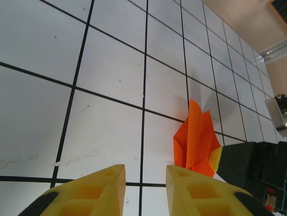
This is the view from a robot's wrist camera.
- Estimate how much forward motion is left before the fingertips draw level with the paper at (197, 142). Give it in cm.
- about 16.2 cm
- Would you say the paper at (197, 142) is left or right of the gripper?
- right
